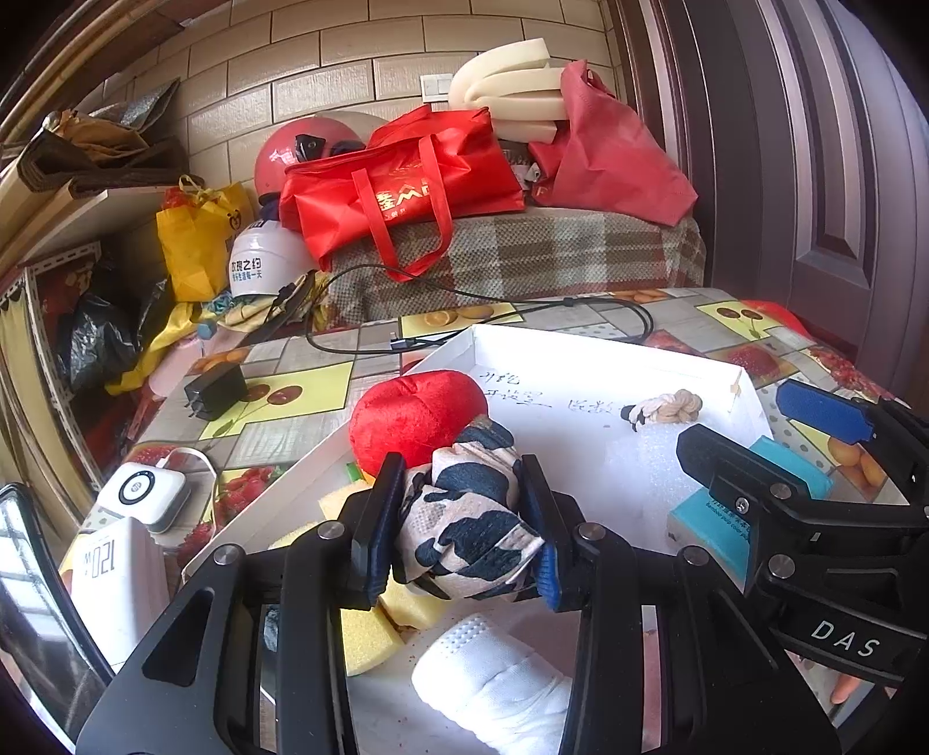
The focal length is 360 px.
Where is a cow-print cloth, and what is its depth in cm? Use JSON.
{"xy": [463, 543], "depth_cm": 7.8}
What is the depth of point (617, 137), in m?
0.486
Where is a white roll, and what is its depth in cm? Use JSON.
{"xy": [485, 680], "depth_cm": 8.5}
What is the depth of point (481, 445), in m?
0.110
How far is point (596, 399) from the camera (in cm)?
27.0
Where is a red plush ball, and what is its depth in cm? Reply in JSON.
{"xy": [414, 415], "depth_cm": 14.8}
